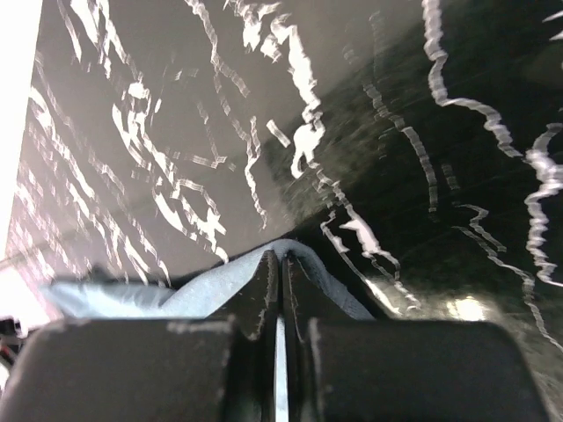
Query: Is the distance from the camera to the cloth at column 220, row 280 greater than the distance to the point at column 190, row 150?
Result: Yes.
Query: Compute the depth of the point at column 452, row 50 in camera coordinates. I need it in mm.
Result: 81 mm.
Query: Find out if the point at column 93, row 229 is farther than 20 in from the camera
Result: No.
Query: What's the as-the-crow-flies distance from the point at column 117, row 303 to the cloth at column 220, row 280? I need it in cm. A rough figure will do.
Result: 20 cm.
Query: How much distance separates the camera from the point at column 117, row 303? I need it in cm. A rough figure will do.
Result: 34 cm.
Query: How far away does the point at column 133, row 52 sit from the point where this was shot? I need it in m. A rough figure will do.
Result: 0.16 m.
